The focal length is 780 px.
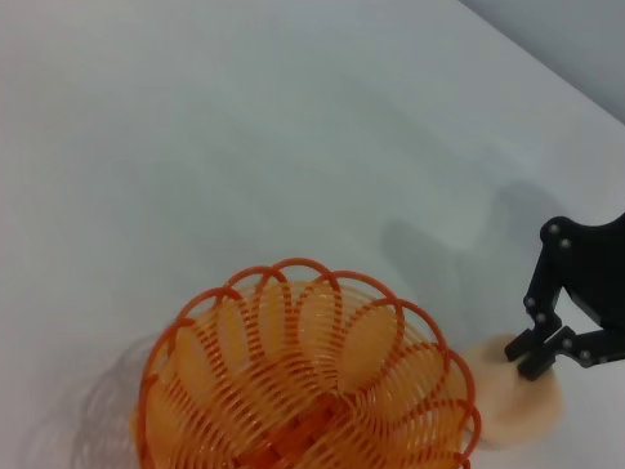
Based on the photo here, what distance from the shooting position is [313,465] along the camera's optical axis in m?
0.35

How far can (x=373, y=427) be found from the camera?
15.02 inches

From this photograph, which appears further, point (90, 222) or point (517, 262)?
point (517, 262)

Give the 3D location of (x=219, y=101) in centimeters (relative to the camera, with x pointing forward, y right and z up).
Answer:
(54.6, -6.4, 9.3)

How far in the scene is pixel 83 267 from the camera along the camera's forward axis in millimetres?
385

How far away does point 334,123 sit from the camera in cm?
60.0

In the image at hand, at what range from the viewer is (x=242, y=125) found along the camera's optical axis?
21.19 inches

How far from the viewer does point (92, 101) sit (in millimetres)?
478

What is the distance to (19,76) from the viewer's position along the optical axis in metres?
0.46

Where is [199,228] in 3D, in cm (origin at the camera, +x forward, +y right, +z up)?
(44.5, -6.5, 0.3)

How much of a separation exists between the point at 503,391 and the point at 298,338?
0.12 m

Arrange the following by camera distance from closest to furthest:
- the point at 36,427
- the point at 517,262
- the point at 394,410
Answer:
the point at 36,427, the point at 394,410, the point at 517,262

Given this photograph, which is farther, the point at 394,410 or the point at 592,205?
the point at 592,205

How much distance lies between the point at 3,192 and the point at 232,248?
0.413 ft

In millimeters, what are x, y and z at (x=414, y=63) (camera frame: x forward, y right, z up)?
(747, 95, 161)

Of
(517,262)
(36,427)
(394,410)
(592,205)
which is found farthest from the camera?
(592,205)

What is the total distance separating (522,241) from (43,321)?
38.5 centimetres

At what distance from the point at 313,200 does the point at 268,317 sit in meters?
0.15

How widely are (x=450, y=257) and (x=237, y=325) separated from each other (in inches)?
8.86

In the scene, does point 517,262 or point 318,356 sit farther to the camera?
point 517,262

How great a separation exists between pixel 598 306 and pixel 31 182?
0.948ft

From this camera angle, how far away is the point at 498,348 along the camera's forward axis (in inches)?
17.01

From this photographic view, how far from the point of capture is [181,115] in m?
0.51
